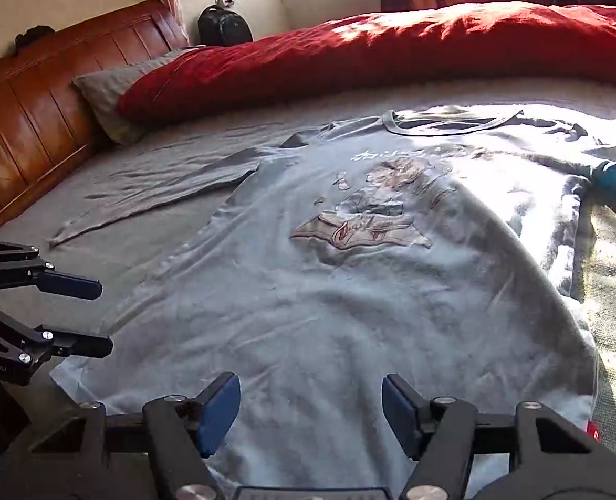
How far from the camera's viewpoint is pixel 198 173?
0.44m

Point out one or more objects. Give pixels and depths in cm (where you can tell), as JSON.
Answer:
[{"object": "wooden headboard", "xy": [11, 110], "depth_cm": 92.3}, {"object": "red duvet", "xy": [431, 52]}]

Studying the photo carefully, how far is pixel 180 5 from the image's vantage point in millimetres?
1610

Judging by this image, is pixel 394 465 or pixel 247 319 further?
pixel 247 319

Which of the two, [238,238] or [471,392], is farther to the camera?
[238,238]

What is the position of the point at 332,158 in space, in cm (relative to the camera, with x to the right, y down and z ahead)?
(2.2, -8.5, 35.7)

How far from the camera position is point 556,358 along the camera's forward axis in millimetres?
142

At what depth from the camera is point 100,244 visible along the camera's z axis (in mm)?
401

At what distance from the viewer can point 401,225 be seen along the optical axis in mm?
247

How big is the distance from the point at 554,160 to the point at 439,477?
10.35 inches

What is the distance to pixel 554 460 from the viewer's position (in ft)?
0.18

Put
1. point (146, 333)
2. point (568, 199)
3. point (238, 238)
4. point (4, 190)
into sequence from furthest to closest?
1. point (4, 190)
2. point (238, 238)
3. point (146, 333)
4. point (568, 199)

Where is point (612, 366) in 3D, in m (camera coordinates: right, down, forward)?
(0.138, 0.048, 0.131)

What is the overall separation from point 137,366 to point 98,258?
0.20 m

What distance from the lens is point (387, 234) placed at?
0.804ft

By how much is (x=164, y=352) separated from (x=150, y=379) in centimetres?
2.0

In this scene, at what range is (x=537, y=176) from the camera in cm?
23.9

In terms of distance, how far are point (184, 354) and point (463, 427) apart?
18.6cm
